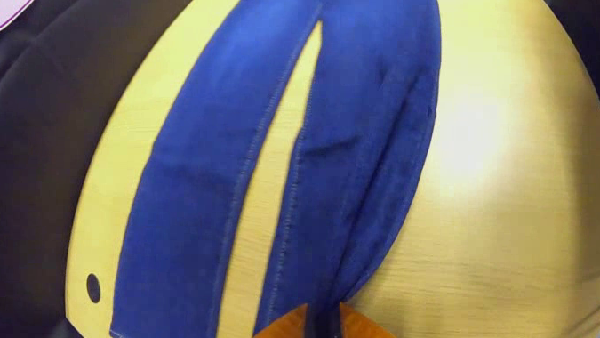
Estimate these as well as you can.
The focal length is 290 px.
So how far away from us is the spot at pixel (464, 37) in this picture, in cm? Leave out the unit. 26
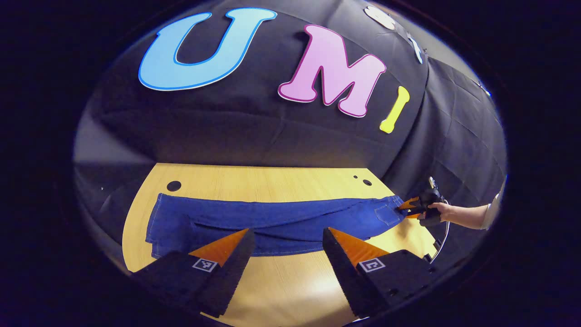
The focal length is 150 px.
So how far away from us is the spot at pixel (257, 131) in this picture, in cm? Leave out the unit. 43
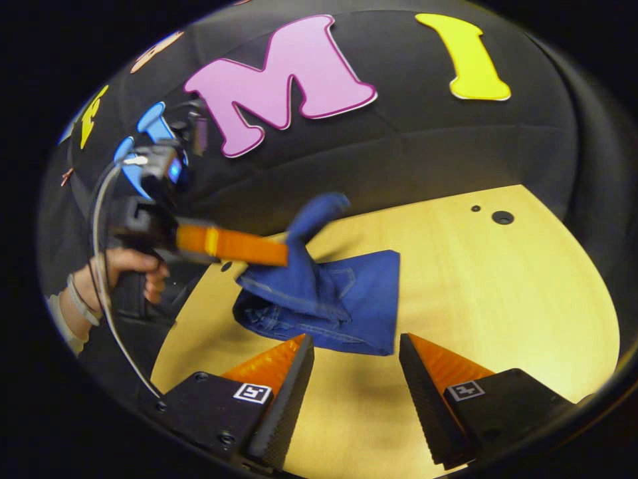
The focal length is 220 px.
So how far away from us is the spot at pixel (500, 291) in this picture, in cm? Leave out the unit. 24
